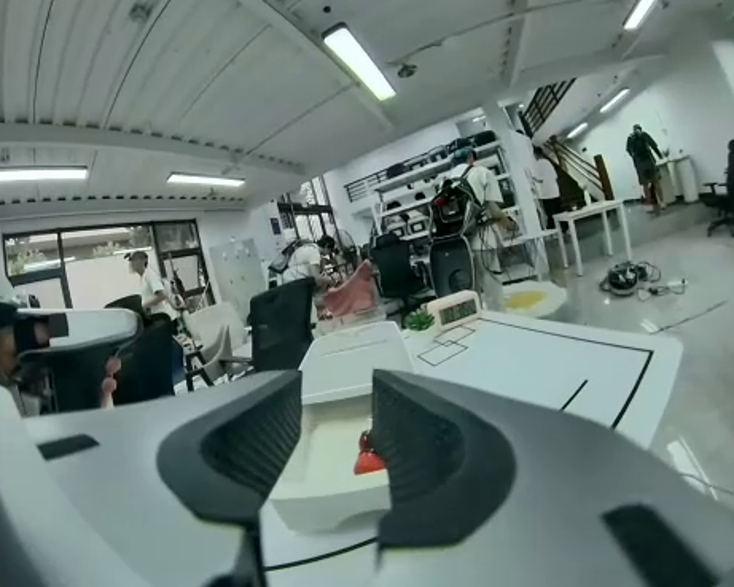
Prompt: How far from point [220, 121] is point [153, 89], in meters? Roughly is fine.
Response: 0.88 meters

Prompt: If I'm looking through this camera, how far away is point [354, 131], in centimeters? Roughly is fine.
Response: 315 centimeters

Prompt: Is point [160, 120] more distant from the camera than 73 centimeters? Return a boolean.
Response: true

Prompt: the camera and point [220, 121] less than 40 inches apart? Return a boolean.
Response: false

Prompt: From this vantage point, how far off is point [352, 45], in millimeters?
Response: 1181 millimeters

